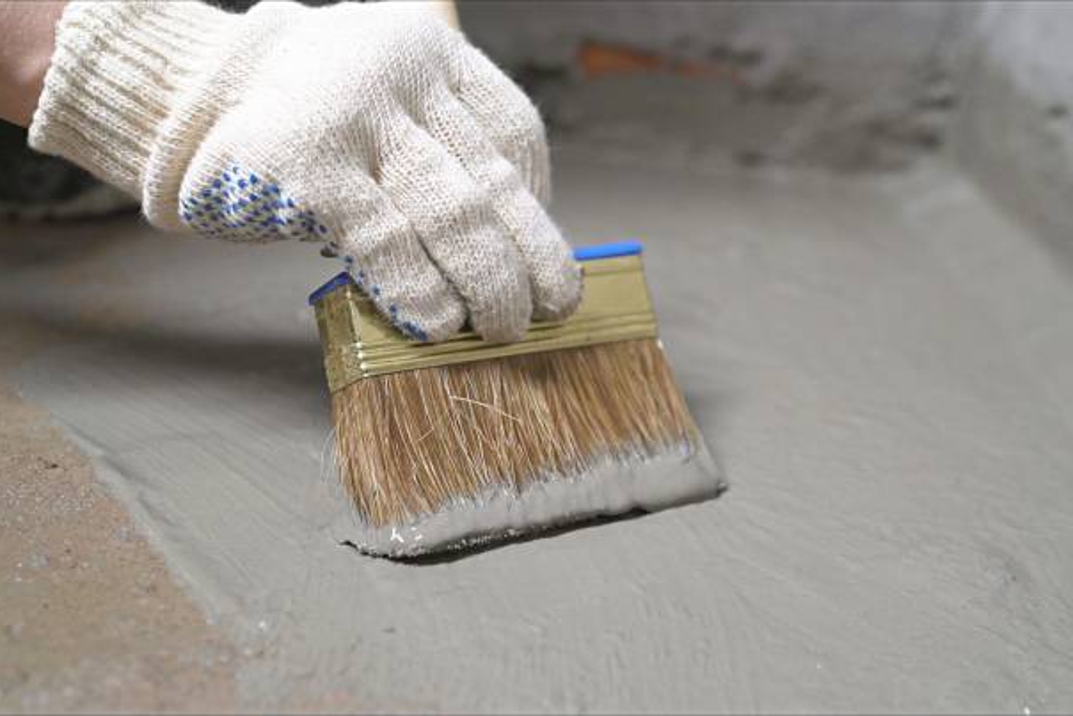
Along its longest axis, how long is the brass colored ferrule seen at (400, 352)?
about 11.3 centimeters

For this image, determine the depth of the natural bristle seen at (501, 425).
about 58.4 centimeters

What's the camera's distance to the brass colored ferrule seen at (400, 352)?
about 57.7 centimeters

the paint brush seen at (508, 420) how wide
about 12.1 centimeters

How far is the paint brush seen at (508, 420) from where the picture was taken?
about 58.5 centimeters

